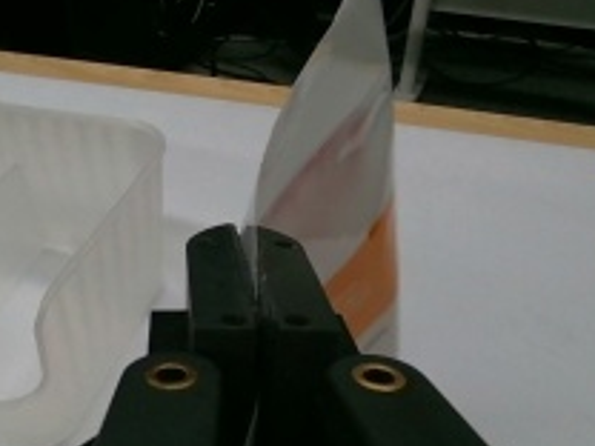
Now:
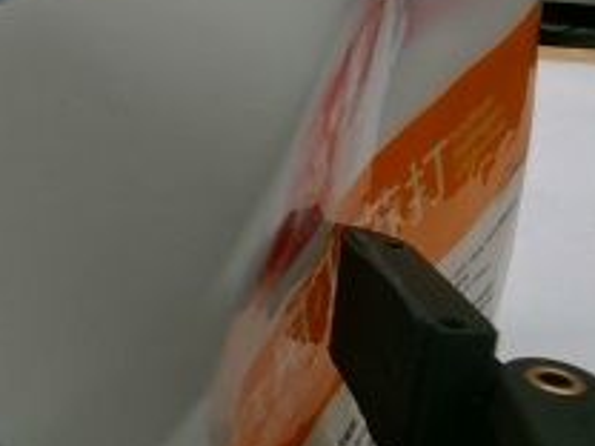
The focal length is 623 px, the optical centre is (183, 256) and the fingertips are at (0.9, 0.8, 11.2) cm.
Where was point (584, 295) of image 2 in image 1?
[501, 375]
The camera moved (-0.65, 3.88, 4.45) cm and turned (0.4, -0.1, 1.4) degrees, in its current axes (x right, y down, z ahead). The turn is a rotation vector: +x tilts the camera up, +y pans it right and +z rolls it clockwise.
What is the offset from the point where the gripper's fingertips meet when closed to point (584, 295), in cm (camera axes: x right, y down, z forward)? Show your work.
In image 1: (501, 375)
Lens distortion: small
With the camera's turn undone = (501, 375) rotated by (-0.4, 0.1, -1.4) degrees = (506, 372)
Disparity in x = 506 − 584 = -78 px
Pixels from centre = 506 − 183 = 323 px
Depth = (focal length × move right − pixels from centre × move ahead) ÷ disparity = (623 × (-0.65) − 323 × 4.45) ÷ (-78) = (-404.95 − 1437.35) ÷ (-78) = -1842.3 ÷ (-78) = 23.6 cm
Right of the camera ≈ 15.4 cm
Down from the camera ≈ 1.5 cm
Offset = (right, down, depth) − fingertips = (15.4, 1.5, 23.6) − (0.9, 0.8, 11.2) = (14.5, 0.7, 12.4) cm
Would closing now pinch that exact spot? no
